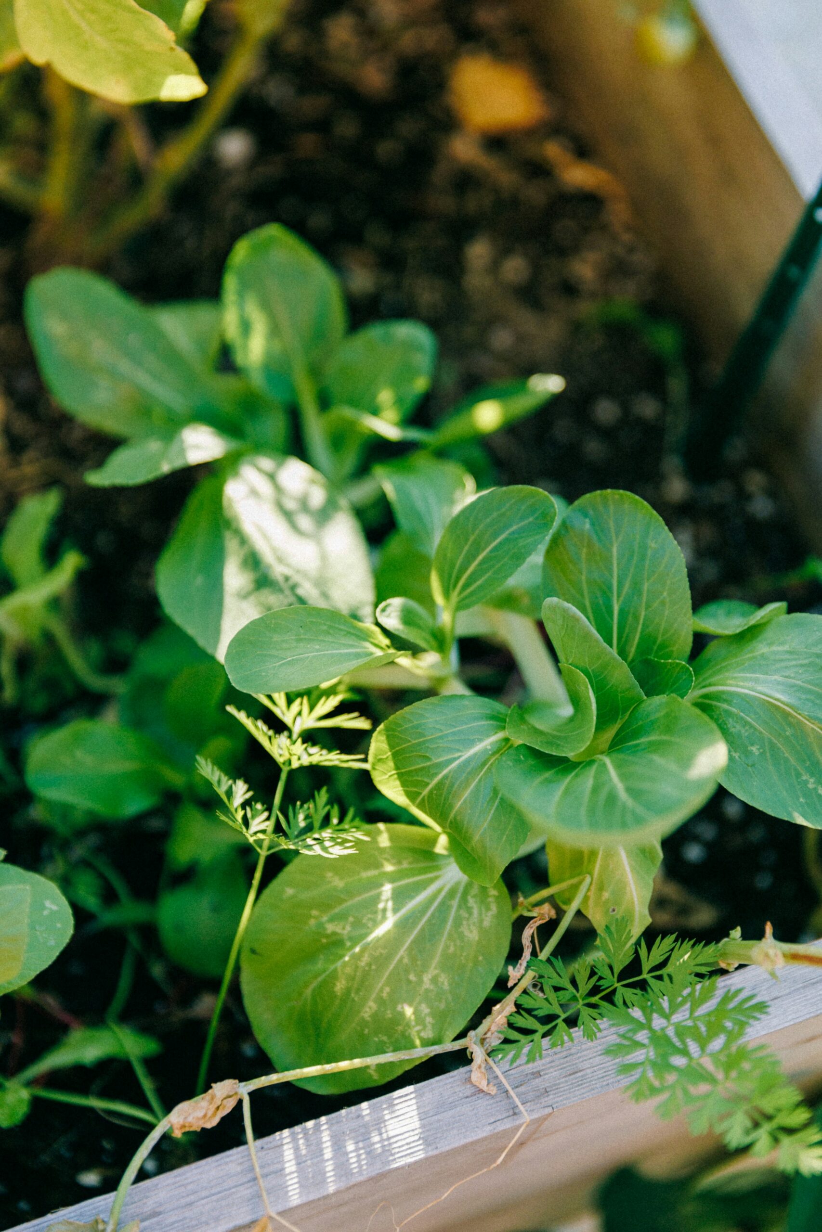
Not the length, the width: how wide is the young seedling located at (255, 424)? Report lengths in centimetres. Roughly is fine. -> 20 cm
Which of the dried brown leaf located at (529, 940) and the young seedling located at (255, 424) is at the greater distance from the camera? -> The young seedling
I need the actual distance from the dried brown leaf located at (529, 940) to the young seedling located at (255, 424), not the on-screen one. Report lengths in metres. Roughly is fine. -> 0.26 m
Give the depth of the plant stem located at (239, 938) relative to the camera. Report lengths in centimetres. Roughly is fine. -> 39 cm
